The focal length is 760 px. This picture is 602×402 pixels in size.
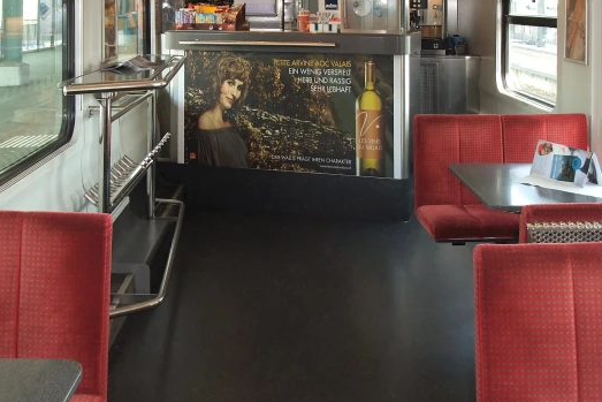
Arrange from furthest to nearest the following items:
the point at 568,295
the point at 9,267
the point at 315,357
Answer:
the point at 315,357 → the point at 9,267 → the point at 568,295

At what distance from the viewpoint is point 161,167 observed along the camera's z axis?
6.01m

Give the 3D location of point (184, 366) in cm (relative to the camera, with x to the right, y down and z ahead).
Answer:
(-50, 71, 328)

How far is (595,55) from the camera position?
480cm

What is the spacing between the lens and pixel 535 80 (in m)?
6.61

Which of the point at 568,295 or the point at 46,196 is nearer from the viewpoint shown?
the point at 568,295

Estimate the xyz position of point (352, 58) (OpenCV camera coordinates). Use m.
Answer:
(0.37, -1.02, 5.37)

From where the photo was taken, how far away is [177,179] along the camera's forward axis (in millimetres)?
5971

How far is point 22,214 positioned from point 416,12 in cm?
670

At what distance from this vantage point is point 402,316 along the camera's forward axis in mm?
3853

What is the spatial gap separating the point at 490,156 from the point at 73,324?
8.63ft

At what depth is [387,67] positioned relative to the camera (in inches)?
209

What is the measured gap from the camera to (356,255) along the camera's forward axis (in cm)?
484

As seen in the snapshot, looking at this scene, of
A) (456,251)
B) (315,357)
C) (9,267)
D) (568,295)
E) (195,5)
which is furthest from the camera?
(195,5)

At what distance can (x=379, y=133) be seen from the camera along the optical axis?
5.45 metres

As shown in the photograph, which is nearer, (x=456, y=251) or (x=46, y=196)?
(x=46, y=196)

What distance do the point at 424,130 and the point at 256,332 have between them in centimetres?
137

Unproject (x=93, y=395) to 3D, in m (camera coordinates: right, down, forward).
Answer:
(-0.57, 0.53, 2.11)

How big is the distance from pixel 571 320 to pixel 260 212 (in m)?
4.21

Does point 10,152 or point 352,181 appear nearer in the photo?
point 10,152

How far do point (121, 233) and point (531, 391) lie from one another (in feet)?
11.1

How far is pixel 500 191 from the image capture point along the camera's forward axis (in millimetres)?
3223

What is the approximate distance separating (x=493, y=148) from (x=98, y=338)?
261cm
